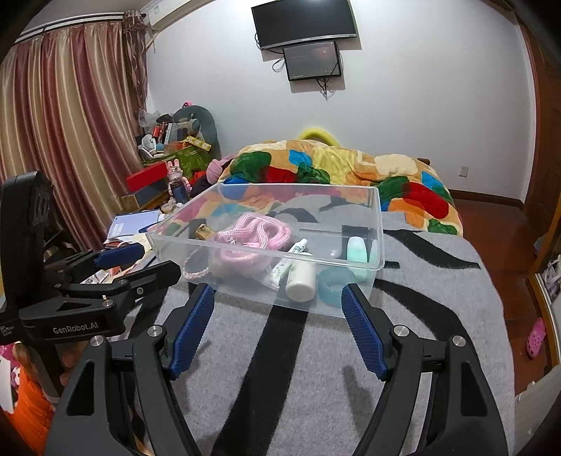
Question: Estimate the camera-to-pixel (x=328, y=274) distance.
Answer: 16.3 centimeters

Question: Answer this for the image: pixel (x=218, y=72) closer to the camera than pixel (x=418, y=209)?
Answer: No

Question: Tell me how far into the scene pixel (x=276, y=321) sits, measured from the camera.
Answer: 19.5 centimeters

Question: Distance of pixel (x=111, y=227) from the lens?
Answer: 78.1 centimeters

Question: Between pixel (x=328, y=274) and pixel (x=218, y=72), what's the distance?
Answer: 196.4 centimeters

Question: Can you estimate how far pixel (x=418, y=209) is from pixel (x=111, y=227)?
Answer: 117.5 centimeters

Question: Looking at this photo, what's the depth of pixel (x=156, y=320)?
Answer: 20.8 centimeters

